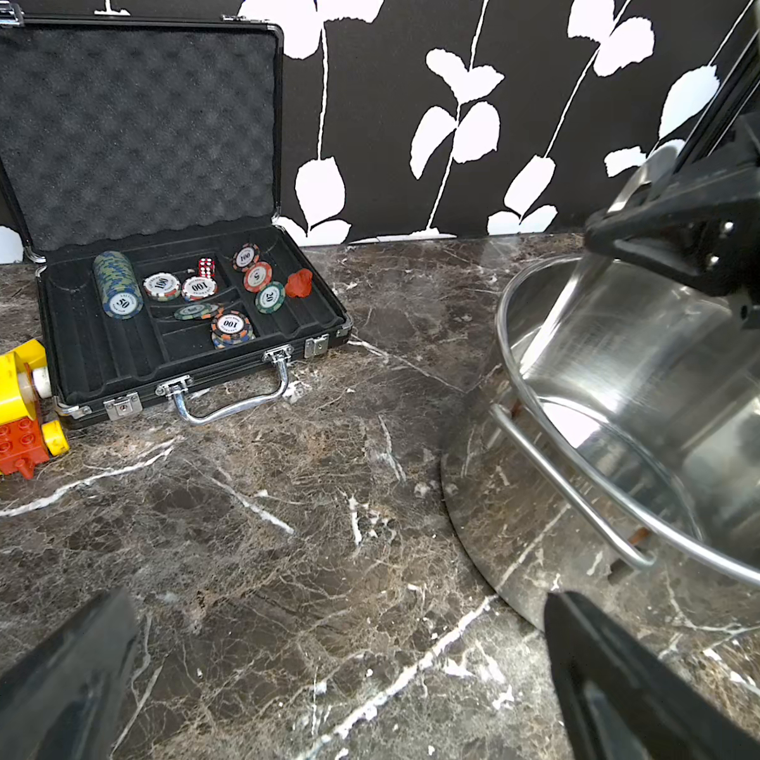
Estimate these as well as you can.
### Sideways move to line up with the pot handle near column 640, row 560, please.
Estimate: 154 mm right.

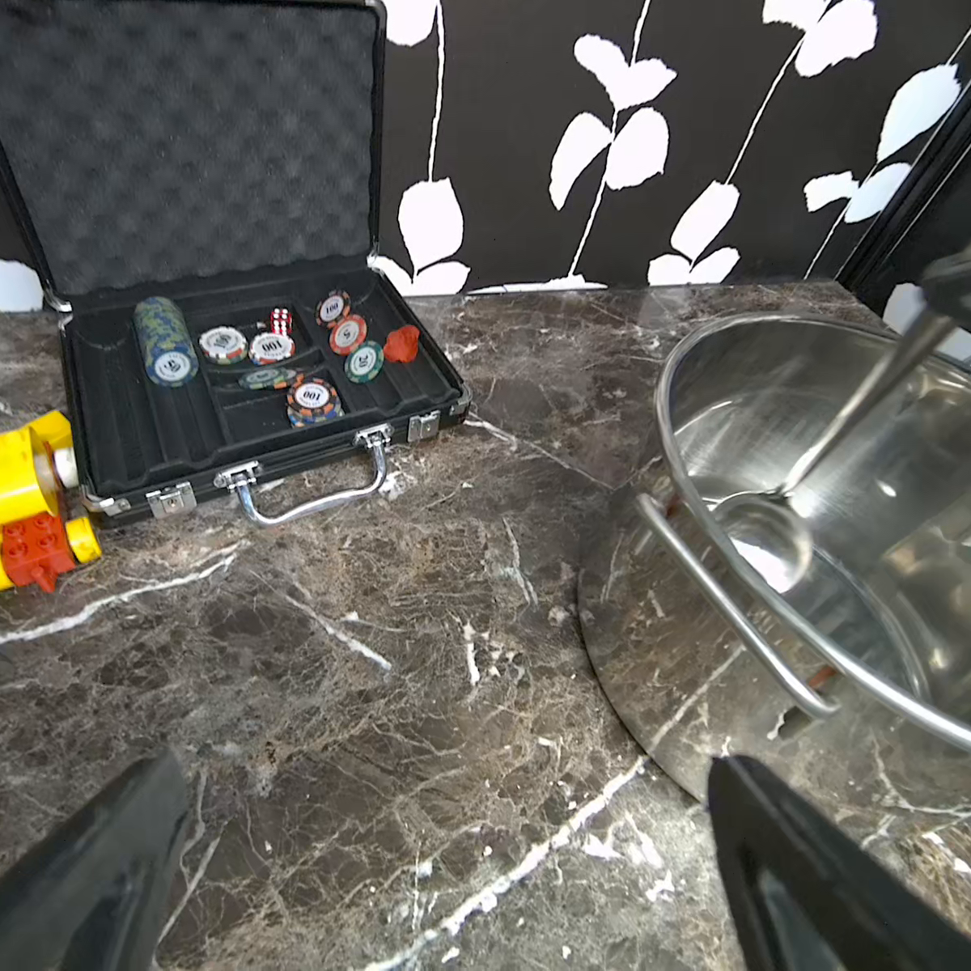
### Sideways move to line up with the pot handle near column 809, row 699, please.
Estimate: 141 mm right.

